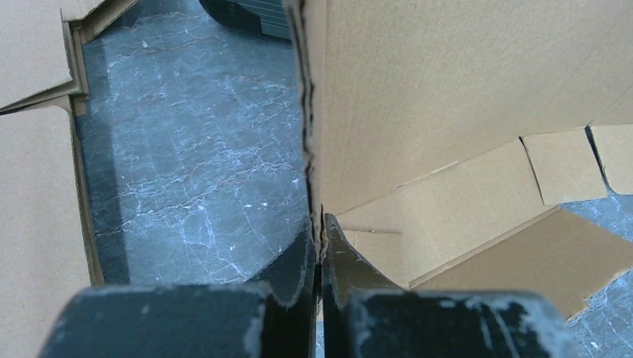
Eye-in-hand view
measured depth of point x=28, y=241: 18 cm.
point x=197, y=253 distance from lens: 21 cm.
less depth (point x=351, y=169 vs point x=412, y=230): Point x=351, y=169.
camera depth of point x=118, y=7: 23 cm.
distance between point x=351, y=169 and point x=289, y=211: 6 cm.
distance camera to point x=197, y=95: 25 cm.
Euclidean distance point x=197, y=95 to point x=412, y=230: 18 cm.
